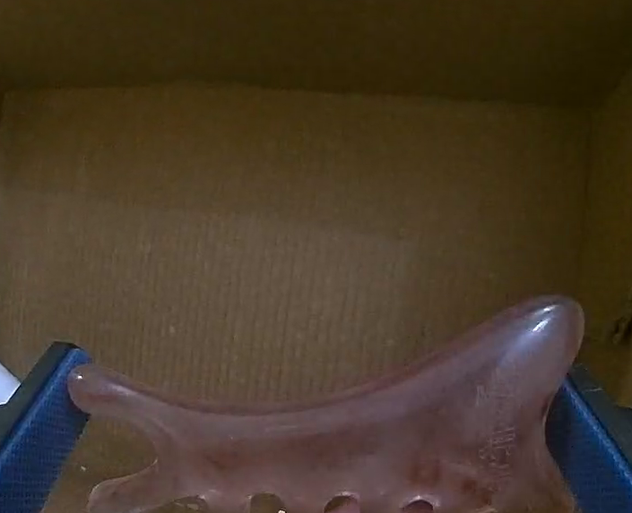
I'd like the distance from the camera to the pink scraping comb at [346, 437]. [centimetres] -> Looks like 10.7 centimetres.
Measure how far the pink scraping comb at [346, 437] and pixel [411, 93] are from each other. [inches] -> Somewhere around 5.2 inches.
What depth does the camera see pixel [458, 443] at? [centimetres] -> Approximately 10.5 centimetres.
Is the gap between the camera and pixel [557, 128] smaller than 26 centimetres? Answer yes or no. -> yes
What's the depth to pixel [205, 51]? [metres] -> Looks like 0.178 metres.
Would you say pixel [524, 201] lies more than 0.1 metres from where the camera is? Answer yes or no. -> yes
